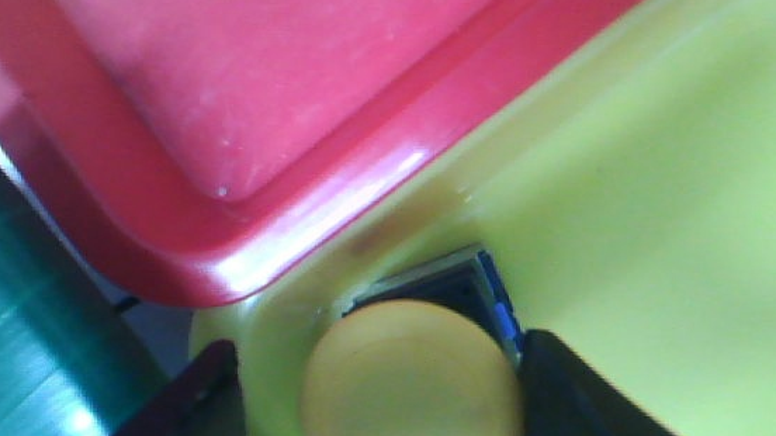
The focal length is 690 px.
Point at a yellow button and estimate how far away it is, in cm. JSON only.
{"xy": [412, 421], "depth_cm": 11.4}
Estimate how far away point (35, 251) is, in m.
0.140
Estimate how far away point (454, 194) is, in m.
0.183
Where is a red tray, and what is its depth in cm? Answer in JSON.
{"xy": [212, 65], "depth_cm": 19.5}
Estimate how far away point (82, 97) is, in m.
0.184
